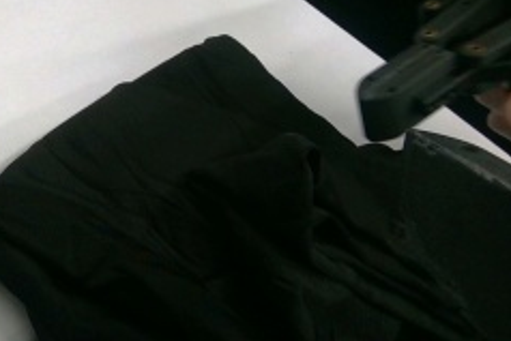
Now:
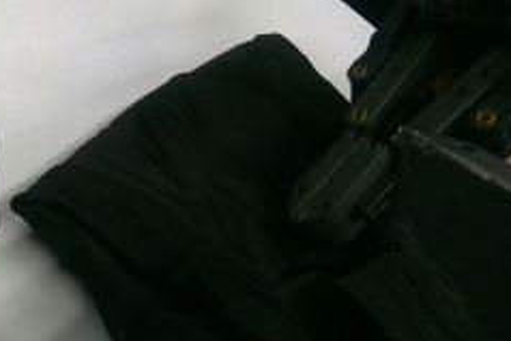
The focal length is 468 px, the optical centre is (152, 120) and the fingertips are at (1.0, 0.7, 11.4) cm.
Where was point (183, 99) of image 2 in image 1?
[122, 108]
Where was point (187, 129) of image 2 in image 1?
[128, 139]
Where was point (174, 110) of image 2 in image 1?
[112, 119]
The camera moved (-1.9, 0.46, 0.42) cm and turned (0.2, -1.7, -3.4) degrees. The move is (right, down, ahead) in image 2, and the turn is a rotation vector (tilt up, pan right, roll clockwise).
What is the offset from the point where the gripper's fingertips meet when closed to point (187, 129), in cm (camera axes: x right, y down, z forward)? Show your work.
In image 1: (128, 139)
Lens distortion: small
With the camera's turn undone = (128, 139) rotated by (-0.2, 1.7, 3.4) degrees = (141, 140)
Parallax in x = 141 - 187 = -46 px
Pixels from centre = 141 - 152 = -11 px
Depth = (focal length * move right - pixels from centre * move ahead) / parallax = (468 * (-1.9) - (-11) * 0.42) / (-46) = (-889.2 - (-4.62)) / (-46) = -884.58 / (-46) = 19.2 cm
Right of the camera = (x - centre x) * depth / focal length = (187 - 152) * 19.2 / 468 = 1.4 cm
Down from the camera = (y - centre y) * depth / focal length = (129 - 120) * 19.2 / 468 = 0.4 cm
From the fingertips = (right, down, depth) - fingertips = (1.4, 0.4, 19.2) - (1.0, 0.7, 11.4) = (0.4, -0.3, 7.8) cm
Between the fingers? no
